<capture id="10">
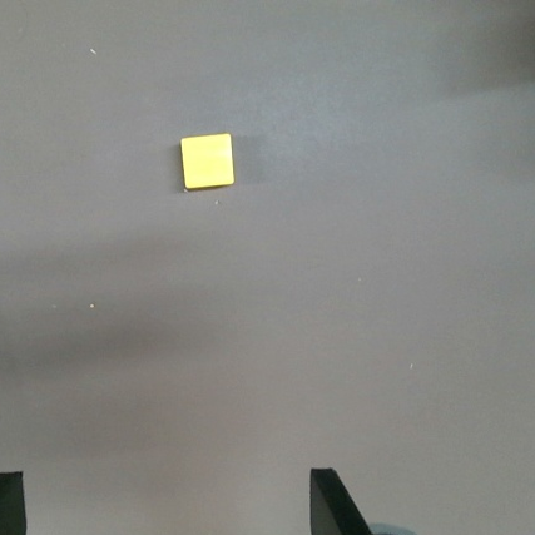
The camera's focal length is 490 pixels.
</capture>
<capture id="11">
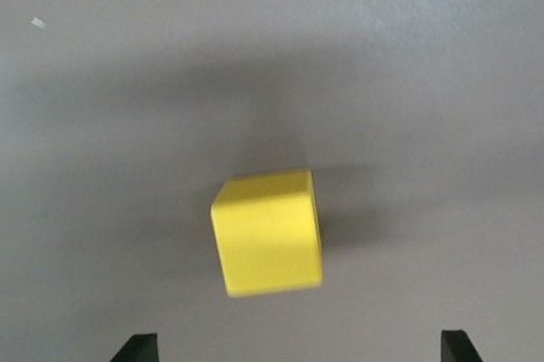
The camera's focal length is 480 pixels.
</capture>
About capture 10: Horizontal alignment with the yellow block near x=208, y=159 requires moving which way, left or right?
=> Hmm, right.
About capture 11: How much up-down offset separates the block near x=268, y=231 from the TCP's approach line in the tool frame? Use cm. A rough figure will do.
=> Roughly 2cm up.
